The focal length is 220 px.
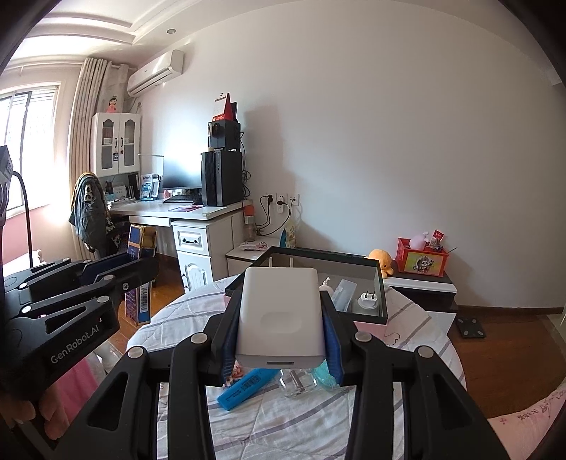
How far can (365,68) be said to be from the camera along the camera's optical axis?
1.07 meters

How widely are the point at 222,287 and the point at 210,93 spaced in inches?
70.56

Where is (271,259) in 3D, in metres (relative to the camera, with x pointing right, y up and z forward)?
(-0.021, -0.045, 0.567)

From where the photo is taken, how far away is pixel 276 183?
60.43 inches

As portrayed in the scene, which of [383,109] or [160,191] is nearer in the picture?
[383,109]

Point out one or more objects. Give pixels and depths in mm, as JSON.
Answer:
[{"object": "table", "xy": [275, 424], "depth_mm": 183}, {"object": "tray", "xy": [380, 301], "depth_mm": 344}, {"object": "blue marker", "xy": [243, 387], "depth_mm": 223}]

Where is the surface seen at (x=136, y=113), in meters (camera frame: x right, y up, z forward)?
(-1.712, 1.540, 1.846)

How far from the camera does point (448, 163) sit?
1072mm

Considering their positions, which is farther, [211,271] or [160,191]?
[160,191]

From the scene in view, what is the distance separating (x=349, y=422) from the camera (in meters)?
0.18

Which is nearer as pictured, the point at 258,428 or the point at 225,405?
the point at 258,428

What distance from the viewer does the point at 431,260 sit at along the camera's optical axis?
109.9 centimetres

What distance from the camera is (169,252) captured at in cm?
222.6

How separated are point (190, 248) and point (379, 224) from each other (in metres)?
1.25

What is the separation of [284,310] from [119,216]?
6.514 ft

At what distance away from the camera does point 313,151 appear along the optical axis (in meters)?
1.38

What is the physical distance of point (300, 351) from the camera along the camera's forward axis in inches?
3.18

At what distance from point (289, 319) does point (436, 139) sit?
5.251 ft
